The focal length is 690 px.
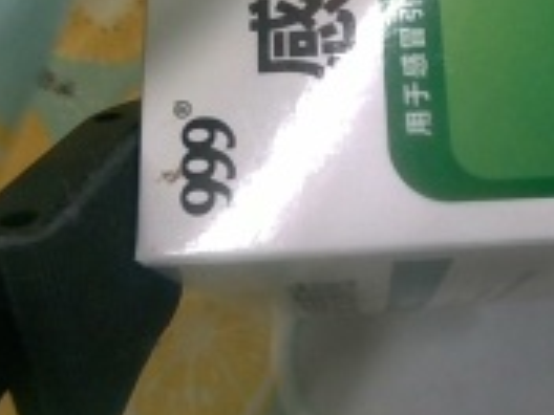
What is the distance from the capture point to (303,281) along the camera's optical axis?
8.2 centimetres

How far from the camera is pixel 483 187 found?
0.066 m

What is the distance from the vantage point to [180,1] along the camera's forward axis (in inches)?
2.96

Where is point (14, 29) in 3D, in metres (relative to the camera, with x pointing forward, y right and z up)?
(0.191, -0.066, 0.046)

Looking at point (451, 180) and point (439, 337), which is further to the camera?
point (439, 337)

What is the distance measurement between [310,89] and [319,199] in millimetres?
12

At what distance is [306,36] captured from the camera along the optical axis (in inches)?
2.83

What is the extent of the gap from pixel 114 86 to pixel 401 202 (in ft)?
0.425

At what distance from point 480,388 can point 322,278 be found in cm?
9.4

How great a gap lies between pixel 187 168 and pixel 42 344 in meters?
0.022

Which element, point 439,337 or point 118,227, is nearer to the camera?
point 118,227

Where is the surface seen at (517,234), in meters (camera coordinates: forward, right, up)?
(0.065, 0.024, -0.003)

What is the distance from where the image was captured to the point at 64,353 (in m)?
0.073

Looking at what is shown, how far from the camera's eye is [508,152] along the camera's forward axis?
6.6cm

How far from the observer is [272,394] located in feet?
0.526

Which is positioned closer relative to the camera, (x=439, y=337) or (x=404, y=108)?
(x=404, y=108)

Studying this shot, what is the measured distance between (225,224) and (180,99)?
0.046ft

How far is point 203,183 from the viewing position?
0.070m

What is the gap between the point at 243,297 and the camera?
92mm

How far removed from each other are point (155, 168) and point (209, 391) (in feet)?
0.325

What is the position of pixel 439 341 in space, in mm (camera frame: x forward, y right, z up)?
(160, 39, -32)
